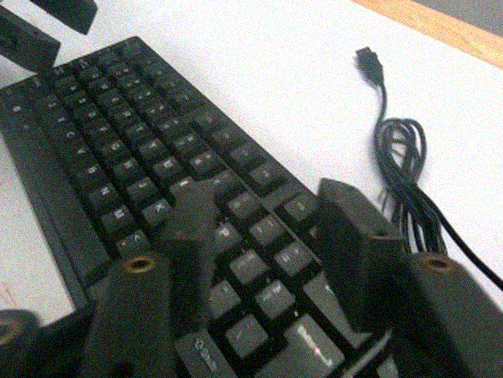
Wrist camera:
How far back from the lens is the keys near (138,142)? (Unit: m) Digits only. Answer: 0.210
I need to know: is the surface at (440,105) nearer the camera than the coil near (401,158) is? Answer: Nope
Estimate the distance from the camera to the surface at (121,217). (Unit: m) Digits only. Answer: 0.175
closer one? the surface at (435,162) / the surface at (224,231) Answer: surface at (224,231)
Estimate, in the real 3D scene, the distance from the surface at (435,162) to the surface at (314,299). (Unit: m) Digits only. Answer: 0.142
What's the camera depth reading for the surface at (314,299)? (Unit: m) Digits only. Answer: 0.149
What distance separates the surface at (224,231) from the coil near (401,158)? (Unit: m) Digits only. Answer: 0.134
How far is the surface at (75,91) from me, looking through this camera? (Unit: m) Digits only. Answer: 0.241
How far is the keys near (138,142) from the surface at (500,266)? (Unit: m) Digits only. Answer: 0.213
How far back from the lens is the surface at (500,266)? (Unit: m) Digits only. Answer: 0.186
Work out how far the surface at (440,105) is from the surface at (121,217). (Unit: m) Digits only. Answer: 0.245
